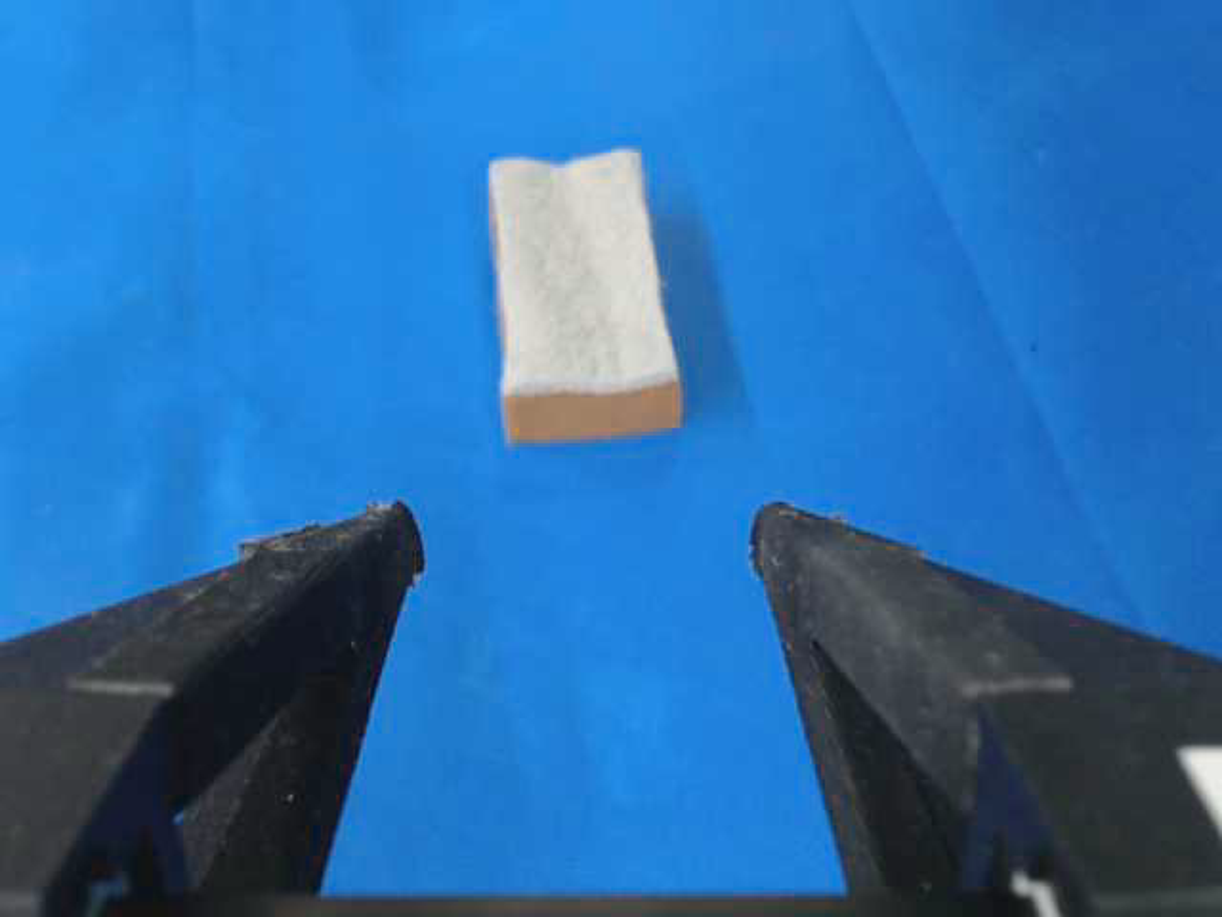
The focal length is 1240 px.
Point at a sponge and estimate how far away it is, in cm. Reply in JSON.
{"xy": [587, 371], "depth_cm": 38.8}
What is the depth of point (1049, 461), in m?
0.392
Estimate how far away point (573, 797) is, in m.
0.335
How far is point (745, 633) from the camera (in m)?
0.361
